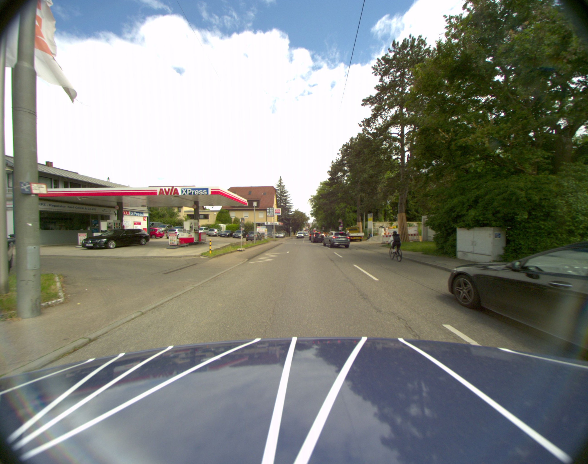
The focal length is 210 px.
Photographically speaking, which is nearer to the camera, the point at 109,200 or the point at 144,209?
the point at 109,200

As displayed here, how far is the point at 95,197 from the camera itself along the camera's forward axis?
1530 centimetres

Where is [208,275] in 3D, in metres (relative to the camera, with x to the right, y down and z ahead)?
(-3.47, 1.66, 8.25)

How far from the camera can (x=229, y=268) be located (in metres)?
9.94

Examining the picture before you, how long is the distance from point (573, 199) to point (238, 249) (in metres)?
16.9

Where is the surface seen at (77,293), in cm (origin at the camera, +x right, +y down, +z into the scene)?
(-611, 164, 579)

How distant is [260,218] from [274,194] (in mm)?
7868

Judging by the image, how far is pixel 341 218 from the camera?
48000mm

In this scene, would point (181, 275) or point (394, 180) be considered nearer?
point (181, 275)

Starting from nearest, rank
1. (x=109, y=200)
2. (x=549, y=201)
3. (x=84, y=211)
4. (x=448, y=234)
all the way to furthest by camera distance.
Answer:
(x=549, y=201) → (x=448, y=234) → (x=109, y=200) → (x=84, y=211)

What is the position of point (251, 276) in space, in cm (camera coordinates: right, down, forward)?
(-176, 168, 820)

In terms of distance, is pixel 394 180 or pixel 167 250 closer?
pixel 167 250

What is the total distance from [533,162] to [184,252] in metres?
18.1

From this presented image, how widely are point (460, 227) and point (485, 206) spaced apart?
5.65 ft

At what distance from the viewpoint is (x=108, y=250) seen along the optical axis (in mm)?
14749

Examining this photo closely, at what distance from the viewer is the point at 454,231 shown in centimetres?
1133

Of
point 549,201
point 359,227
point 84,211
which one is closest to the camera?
point 549,201

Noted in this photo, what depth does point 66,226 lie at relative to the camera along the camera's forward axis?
2193 cm

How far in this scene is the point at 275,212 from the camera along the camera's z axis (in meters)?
41.1

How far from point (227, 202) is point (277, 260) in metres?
8.84

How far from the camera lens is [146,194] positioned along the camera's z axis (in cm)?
1510

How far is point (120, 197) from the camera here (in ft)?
50.1

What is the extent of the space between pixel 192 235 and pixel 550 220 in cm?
2033
